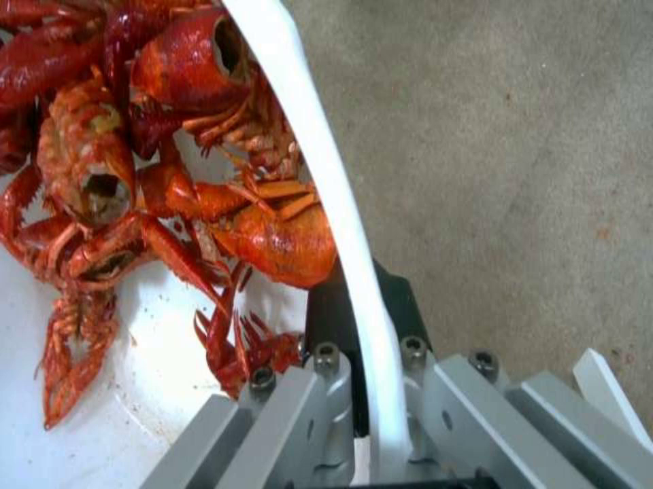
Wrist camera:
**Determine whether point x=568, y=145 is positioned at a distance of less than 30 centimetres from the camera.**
no

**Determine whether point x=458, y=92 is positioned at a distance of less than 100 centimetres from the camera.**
yes

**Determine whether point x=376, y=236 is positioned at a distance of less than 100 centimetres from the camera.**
yes

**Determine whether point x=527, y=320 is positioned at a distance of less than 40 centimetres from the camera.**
no

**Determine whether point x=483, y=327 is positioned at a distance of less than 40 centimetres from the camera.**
no

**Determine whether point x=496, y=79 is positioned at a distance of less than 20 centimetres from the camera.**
no

